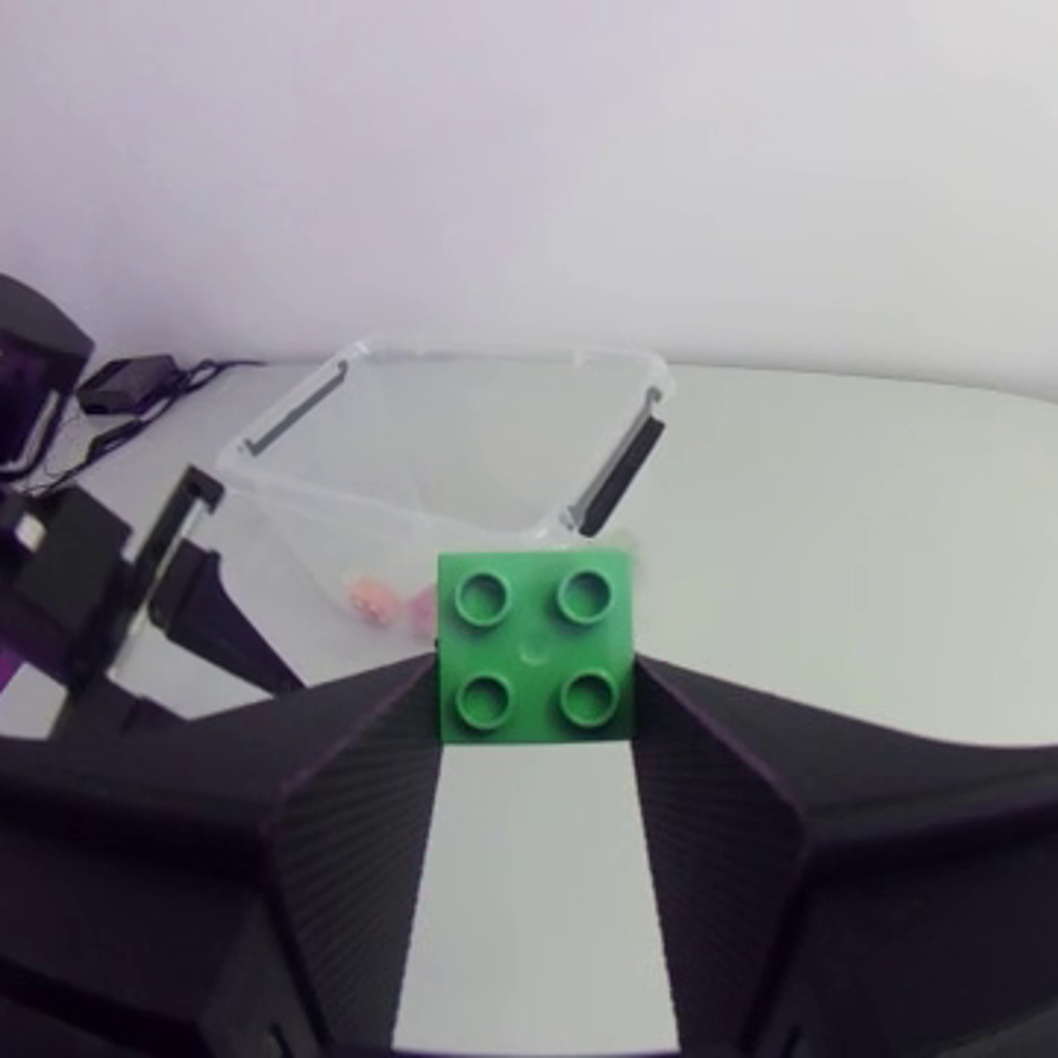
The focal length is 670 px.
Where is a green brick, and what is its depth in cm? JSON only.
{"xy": [536, 603], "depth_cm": 11.0}
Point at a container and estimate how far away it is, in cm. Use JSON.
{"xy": [445, 445], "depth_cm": 56.8}
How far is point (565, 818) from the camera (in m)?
0.378
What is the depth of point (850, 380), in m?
0.667
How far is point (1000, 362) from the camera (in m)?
0.600
